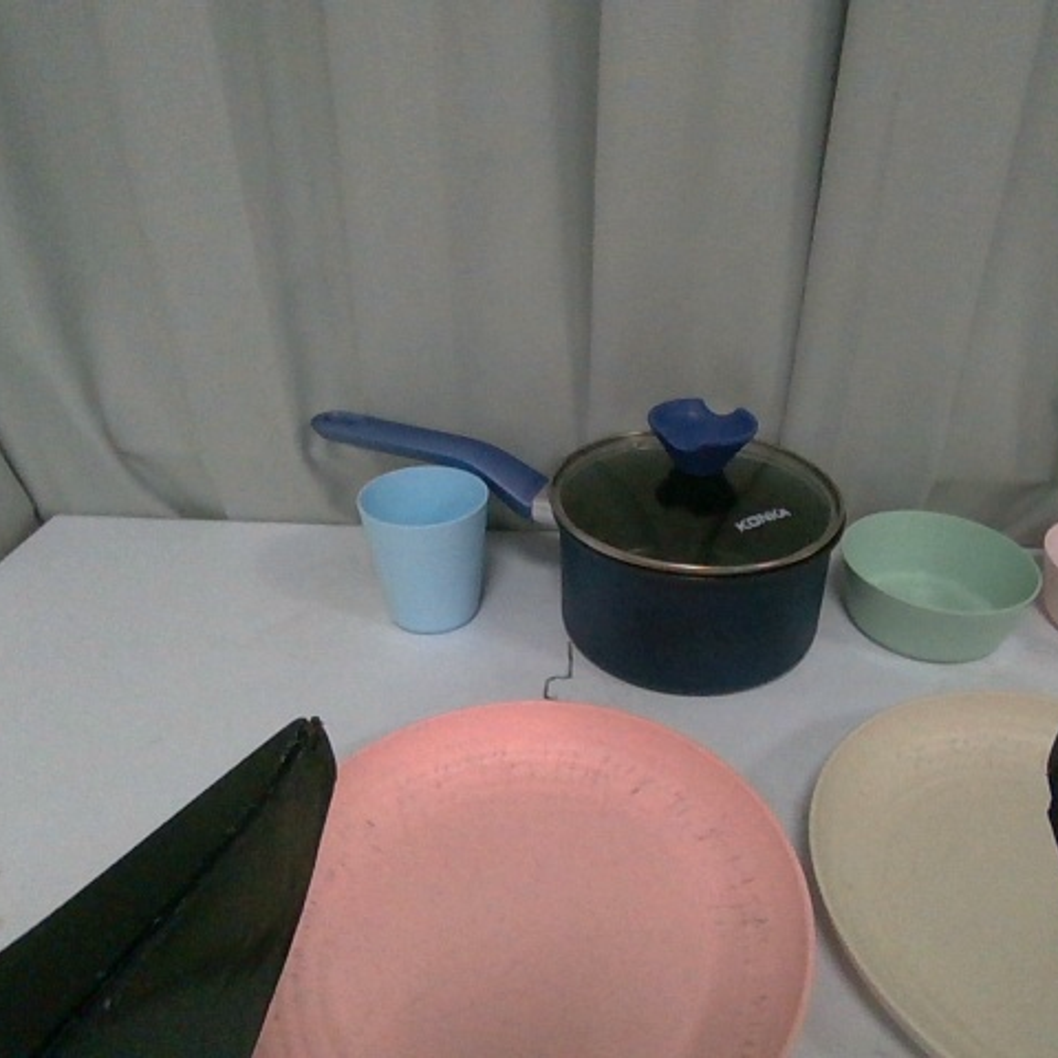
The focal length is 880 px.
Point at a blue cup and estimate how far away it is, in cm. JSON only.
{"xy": [419, 530], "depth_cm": 49.0}
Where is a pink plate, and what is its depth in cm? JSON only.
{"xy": [552, 876], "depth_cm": 39.0}
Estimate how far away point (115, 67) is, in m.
0.457
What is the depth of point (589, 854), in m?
0.400
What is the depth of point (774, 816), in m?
0.384
